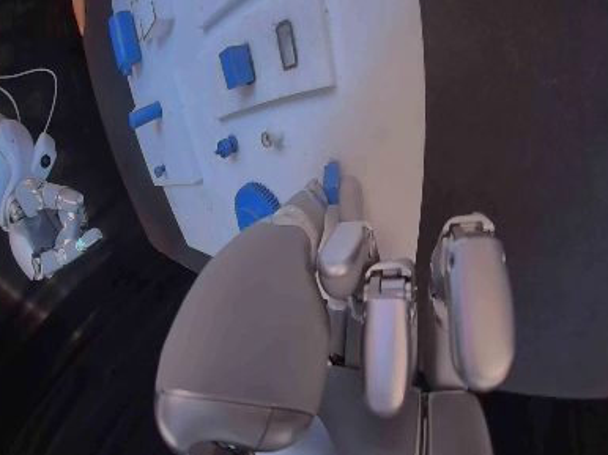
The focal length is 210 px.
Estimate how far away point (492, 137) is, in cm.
8.8
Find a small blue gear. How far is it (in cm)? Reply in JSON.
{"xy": [255, 200], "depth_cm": 19.0}
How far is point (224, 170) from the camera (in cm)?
21.2
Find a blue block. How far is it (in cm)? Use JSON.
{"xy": [237, 65], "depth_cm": 12.0}
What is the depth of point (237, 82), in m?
0.125
